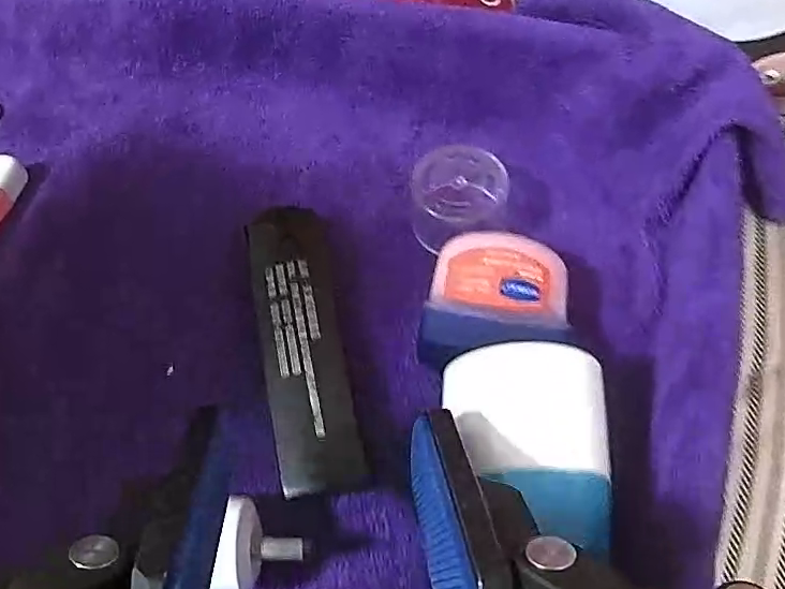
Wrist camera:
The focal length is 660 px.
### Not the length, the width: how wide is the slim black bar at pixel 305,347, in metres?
about 0.020 m

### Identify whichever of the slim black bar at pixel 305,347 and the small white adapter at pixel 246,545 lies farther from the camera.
the slim black bar

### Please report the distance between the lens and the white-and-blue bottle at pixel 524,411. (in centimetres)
about 11.9 cm

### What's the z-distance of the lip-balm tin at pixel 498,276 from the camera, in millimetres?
about 151 mm

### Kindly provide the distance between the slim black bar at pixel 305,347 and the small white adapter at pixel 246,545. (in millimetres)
about 51 mm

